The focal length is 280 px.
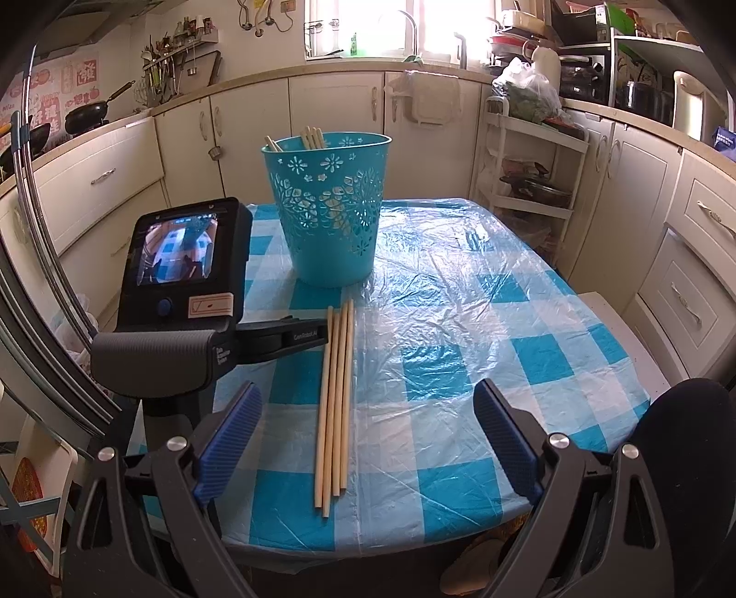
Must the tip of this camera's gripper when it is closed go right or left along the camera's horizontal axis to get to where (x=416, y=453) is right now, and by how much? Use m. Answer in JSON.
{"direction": "right", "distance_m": 0.033}

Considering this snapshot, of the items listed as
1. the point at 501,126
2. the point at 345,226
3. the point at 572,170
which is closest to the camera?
the point at 345,226

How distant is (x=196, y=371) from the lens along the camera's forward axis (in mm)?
99

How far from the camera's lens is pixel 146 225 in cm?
13.9

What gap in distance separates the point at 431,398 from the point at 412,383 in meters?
0.020

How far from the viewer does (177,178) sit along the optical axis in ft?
3.460

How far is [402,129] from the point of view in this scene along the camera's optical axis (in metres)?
0.915

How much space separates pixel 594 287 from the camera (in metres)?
0.747

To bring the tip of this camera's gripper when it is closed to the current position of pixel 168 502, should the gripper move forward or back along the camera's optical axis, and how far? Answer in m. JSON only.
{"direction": "back", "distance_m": 0.084}

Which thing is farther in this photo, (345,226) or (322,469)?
(345,226)

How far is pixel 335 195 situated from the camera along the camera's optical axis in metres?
0.240

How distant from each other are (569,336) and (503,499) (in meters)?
0.192

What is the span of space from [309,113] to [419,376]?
42.75 inches

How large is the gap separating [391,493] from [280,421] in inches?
3.83

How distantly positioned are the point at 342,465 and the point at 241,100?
126.6cm

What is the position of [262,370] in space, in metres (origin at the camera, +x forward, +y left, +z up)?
(0.232, 0.092, -0.054)

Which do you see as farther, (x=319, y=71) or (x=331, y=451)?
(x=319, y=71)

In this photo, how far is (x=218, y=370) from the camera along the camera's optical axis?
10.8cm

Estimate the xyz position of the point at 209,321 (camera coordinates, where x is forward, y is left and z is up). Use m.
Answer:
(0.130, 0.081, -0.007)

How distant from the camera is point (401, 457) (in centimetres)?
17.3

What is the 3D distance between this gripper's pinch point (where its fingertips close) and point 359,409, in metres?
0.086

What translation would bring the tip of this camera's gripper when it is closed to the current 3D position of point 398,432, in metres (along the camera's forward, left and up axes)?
(0.060, -0.021, -0.053)

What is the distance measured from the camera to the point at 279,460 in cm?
17.0

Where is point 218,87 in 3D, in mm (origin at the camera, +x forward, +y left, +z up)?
(784, 625, 924)

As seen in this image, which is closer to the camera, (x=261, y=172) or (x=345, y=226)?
(x=345, y=226)

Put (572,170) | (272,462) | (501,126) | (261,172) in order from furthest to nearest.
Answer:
(261,172) → (572,170) → (501,126) → (272,462)
